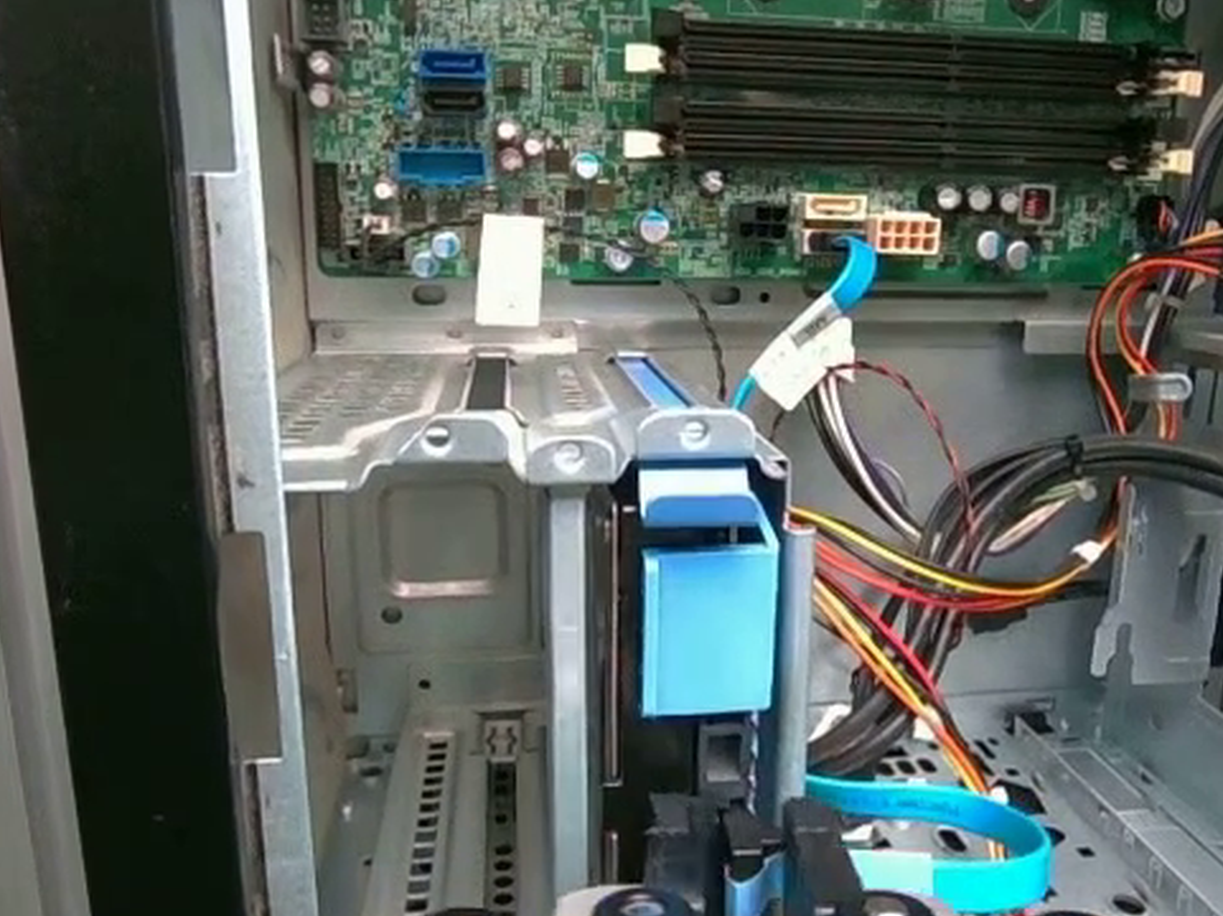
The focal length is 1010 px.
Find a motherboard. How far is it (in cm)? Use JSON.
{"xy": [720, 52], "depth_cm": 26.2}
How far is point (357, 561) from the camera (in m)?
0.298
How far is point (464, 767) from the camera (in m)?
0.280
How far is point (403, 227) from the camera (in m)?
0.263
